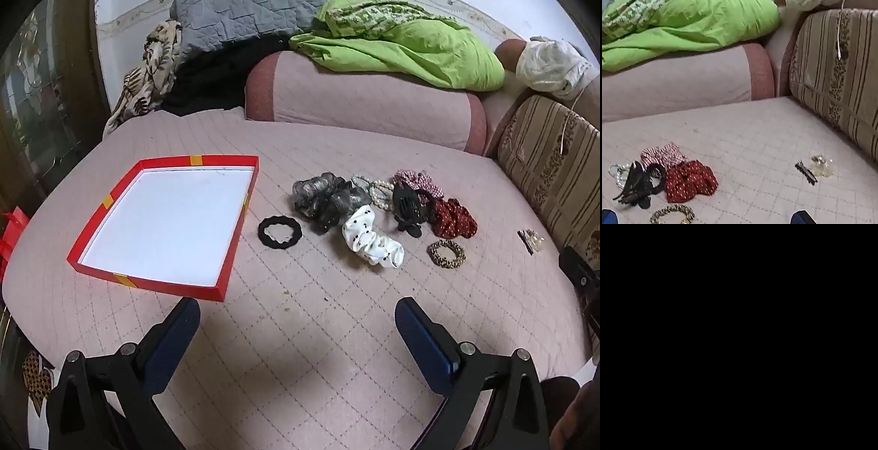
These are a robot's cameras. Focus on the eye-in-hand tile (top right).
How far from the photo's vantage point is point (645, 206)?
0.968 ft

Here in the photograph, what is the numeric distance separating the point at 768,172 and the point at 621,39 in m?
0.650

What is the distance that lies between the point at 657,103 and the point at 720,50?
285mm

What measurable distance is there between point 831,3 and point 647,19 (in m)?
0.581

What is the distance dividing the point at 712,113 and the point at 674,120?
0.118m

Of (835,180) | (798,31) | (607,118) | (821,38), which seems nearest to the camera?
(835,180)

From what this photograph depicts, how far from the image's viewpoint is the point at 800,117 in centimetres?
62.2

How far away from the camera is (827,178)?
0.366m

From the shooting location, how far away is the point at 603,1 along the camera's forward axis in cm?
62.4

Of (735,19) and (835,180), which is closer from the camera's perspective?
(835,180)

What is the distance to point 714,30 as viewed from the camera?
2.209 ft

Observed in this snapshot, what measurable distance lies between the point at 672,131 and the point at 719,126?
124 millimetres

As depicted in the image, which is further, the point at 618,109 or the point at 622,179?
the point at 618,109

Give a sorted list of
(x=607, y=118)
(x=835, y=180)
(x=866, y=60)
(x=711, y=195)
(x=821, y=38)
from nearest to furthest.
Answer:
(x=711, y=195), (x=835, y=180), (x=866, y=60), (x=821, y=38), (x=607, y=118)

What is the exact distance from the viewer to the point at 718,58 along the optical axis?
70.9 centimetres

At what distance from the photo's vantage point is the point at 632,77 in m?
0.624

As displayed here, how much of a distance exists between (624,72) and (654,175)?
0.427 metres

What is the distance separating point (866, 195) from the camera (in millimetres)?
319

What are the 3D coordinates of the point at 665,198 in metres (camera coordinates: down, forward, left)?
(0.145, 0.318, 0.124)

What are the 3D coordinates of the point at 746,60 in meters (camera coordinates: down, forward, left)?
(-0.182, 0.736, -0.026)

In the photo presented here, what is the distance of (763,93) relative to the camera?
30.10 inches

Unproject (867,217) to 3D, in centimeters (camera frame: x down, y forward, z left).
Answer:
(15.7, 27.1, -22.1)

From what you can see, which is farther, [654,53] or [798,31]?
[798,31]
